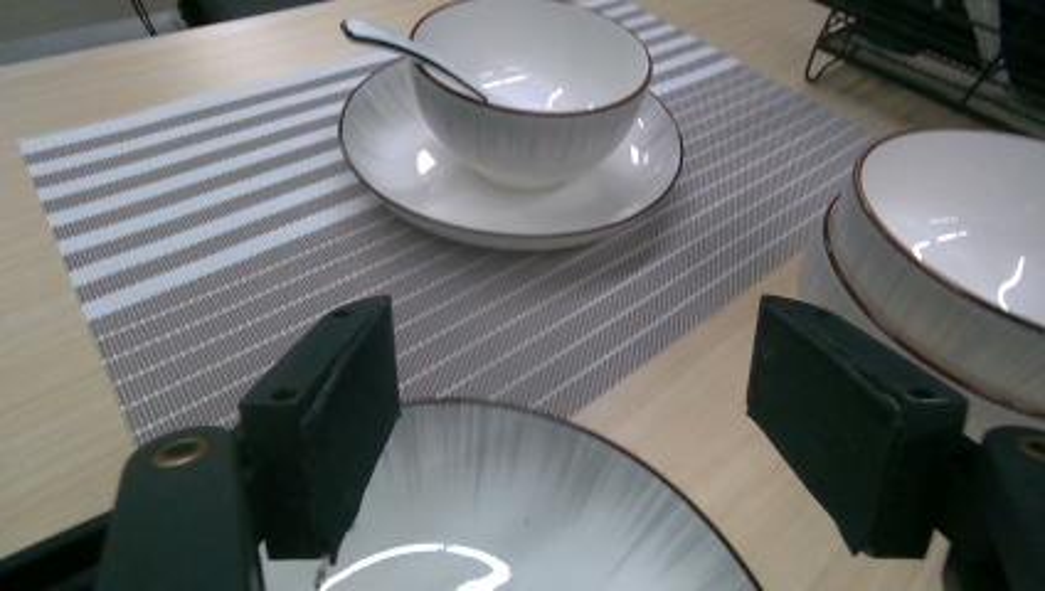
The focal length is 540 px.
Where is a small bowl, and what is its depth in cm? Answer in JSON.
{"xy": [560, 67], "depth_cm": 29.4}
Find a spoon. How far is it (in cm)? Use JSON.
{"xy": [363, 30], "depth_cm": 21.4}
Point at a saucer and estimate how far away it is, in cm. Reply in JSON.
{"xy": [484, 215], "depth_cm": 27.3}
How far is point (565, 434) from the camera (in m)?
0.165
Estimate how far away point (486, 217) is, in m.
0.272
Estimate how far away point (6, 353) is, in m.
0.209
